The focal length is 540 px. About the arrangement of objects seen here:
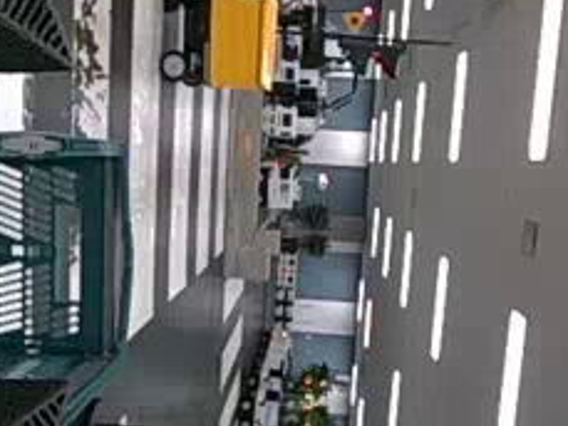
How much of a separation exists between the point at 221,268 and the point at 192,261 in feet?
5.58

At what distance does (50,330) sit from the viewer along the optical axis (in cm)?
47.9

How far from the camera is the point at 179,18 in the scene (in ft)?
12.96

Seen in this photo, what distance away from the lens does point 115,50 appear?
9.058ft

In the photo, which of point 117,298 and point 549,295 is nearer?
point 117,298

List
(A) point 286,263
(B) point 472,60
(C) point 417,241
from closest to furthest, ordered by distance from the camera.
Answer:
(B) point 472,60 < (C) point 417,241 < (A) point 286,263

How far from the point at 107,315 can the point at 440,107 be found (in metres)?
7.28

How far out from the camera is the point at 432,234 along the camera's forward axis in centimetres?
714.5

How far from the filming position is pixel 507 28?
16.023 ft

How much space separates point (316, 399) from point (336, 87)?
739.5 centimetres

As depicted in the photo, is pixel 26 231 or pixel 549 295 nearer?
pixel 26 231

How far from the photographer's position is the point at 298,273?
1369.0 centimetres

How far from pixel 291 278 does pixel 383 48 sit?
8.28 m

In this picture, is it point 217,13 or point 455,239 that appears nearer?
point 217,13

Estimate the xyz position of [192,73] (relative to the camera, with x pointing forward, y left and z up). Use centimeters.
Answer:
(358.0, 61.1, 93.0)

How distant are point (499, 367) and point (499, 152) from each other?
1867 mm

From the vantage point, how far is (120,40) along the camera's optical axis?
280.2cm

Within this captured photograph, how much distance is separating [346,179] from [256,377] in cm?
564.6

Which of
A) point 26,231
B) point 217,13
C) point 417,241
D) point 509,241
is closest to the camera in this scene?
point 26,231

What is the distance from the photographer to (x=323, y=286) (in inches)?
531.63

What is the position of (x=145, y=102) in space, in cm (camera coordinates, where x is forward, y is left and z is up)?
(327.6, 84.8, 67.2)

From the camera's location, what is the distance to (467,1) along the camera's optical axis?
6206 mm

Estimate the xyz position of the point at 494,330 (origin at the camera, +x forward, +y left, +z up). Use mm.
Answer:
(4598, -1797, -1010)
